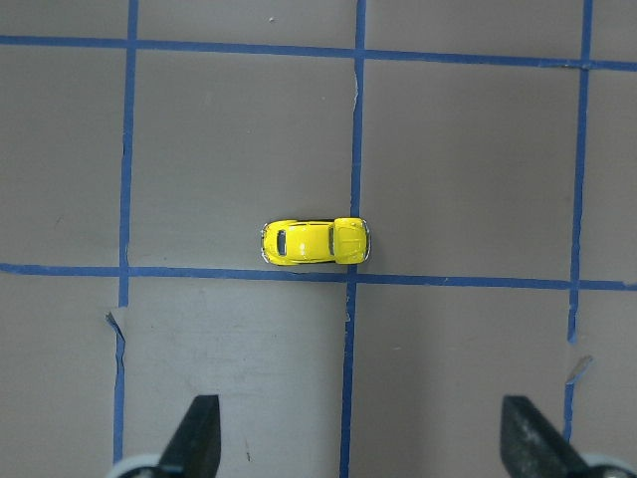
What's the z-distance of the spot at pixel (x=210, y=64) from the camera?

48.6 centimeters

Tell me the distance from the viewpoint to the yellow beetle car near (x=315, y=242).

45.2 centimeters

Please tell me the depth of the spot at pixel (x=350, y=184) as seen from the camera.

49.3 centimeters

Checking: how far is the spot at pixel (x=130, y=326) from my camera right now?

48.8 centimeters

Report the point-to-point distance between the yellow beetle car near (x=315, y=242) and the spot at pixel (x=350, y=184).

8.3 centimeters

